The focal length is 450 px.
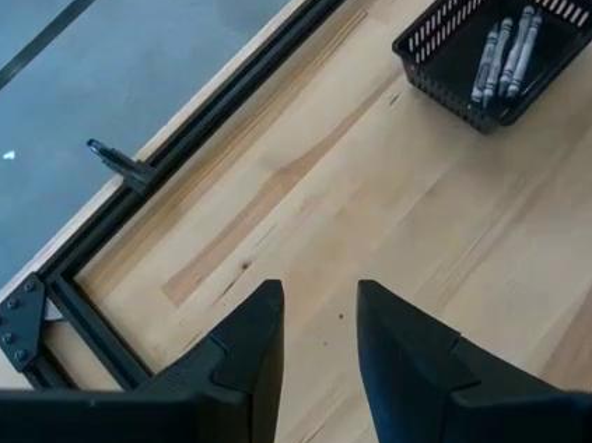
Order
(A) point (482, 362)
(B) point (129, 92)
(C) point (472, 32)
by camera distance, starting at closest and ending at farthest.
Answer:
(A) point (482, 362) → (C) point (472, 32) → (B) point (129, 92)

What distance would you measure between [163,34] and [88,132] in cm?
42.3

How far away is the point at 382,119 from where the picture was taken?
0.404 meters

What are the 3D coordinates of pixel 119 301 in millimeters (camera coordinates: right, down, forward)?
(-155, 70, 391)

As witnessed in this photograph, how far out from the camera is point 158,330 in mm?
379

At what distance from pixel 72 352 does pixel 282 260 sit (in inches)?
7.63

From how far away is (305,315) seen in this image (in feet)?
1.199

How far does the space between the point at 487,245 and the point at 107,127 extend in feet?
4.571

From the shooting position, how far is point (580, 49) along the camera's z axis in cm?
35.8

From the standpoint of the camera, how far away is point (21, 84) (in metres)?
1.587

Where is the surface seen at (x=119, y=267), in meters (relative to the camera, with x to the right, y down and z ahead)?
(-0.158, 0.041, 0.400)

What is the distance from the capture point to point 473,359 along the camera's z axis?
0.221ft

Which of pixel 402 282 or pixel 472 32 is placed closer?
pixel 402 282

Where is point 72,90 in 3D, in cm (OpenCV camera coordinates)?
(-77.7, -45.6, 154.2)

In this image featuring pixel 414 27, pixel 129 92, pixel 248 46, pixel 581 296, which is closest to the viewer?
pixel 581 296

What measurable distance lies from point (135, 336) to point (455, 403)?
1.202 feet

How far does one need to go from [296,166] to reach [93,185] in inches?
47.21

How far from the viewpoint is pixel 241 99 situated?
427 millimetres

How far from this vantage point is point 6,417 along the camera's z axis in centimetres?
3.3

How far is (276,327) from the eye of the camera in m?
0.080

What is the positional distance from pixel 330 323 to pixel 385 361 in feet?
0.933

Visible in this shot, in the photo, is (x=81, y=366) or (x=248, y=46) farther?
(x=248, y=46)
